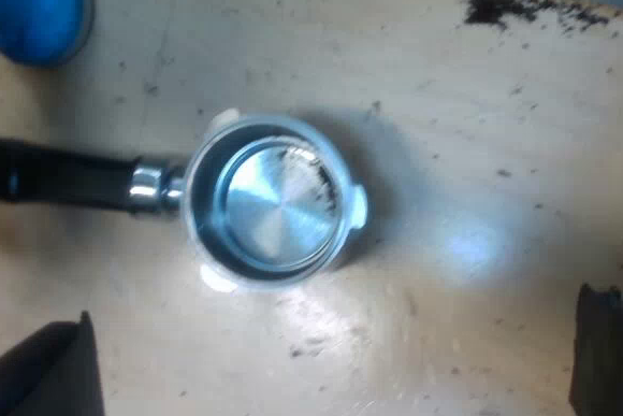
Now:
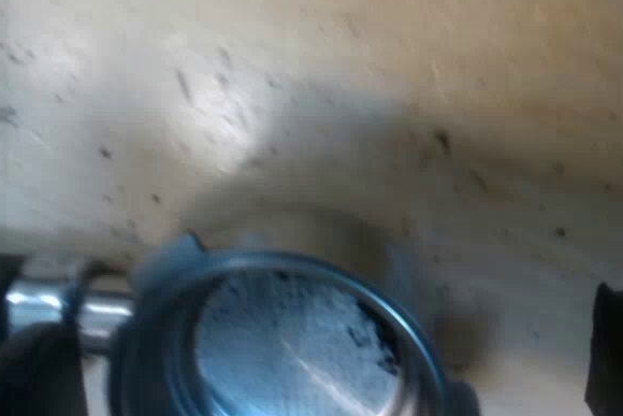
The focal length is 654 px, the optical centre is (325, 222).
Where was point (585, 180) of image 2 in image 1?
[445, 128]
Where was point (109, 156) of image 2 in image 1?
[201, 113]
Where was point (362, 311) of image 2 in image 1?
[320, 179]
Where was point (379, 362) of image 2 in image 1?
[326, 210]
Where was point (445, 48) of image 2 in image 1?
[378, 59]
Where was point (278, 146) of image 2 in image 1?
[291, 108]
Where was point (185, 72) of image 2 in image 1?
[249, 69]
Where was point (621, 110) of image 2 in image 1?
[461, 92]
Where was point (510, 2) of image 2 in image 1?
[409, 38]
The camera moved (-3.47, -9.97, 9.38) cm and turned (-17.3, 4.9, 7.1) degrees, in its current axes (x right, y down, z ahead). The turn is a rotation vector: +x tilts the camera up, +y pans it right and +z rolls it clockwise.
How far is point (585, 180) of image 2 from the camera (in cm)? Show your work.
Same point in image 1: (445, 128)
Lens distortion: small
Without the rotation = (445, 128) rotated by (17.3, -4.9, -7.1) degrees = (370, -99)
Disparity in y = -99 - 180 = -279 px
Pixels from centre = -99 - 222 = -321 px
Depth = (focal length × move down - pixels from centre × move ahead) / disparity = (654 × (-9.97) - (-321) × 9.38) / (-279) = (-6520.38 - (-3010.98)) / (-279) = -3509.4 / (-279) = 12.6 cm
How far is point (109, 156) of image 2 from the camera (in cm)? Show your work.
Same point in image 1: (201, 113)
Lens distortion: small
Without the rotation = (201, 113) rotated by (17.3, -4.9, -7.1) degrees = (98, -90)
Disparity in y = -90 - 156 = -246 px
Pixels from centre = -90 - 222 = -312 px
Depth = (focal length × move down - pixels from centre × move ahead) / disparity = (654 × (-9.97) - (-312) × 9.38) / (-246) = (-6520.38 - (-2926.56)) / (-246) = -3593.82 / (-246) = 14.6 cm
